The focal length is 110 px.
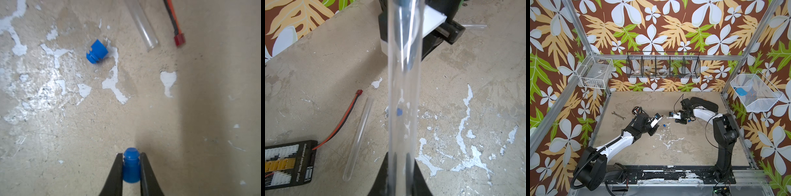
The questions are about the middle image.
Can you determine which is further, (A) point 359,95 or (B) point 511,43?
(B) point 511,43

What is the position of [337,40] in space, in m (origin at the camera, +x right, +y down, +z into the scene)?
(-0.182, -0.171, 0.353)

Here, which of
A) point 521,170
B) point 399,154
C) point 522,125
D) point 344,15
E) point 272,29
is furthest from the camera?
point 344,15

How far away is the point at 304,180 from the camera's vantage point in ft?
0.632

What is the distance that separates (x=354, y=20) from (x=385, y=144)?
0.401 metres

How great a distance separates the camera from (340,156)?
21.5cm

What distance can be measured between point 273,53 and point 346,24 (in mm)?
242

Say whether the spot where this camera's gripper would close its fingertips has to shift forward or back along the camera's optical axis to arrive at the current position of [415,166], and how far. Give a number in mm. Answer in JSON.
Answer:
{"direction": "back", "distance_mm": 27}

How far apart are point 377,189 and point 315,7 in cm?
52.9

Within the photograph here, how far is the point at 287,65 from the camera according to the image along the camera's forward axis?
328 millimetres

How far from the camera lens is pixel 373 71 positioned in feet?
0.952

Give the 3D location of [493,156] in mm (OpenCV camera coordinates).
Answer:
(174, 97, 191)

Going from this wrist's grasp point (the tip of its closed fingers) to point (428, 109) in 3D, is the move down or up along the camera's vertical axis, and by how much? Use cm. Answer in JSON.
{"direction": "up", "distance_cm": 2.6}

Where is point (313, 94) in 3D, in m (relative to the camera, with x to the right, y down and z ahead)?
(-0.203, -0.009, 0.279)

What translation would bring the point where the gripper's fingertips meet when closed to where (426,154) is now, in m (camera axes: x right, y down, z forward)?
(0.055, 0.049, 0.106)

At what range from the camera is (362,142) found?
0.727 ft

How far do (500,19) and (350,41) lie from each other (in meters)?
0.469

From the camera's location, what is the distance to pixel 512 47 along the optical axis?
281mm

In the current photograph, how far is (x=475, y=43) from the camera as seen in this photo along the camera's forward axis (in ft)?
0.973

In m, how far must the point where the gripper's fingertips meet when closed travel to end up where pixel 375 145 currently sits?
0.134

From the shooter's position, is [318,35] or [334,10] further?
[334,10]

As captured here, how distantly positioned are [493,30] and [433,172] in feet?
1.307

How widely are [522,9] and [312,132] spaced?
678 millimetres

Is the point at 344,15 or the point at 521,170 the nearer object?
the point at 521,170

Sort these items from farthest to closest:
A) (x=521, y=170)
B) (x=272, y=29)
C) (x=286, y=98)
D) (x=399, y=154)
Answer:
(x=272, y=29) → (x=286, y=98) → (x=521, y=170) → (x=399, y=154)

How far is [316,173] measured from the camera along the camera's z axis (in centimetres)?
20.7

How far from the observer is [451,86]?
9.92 inches
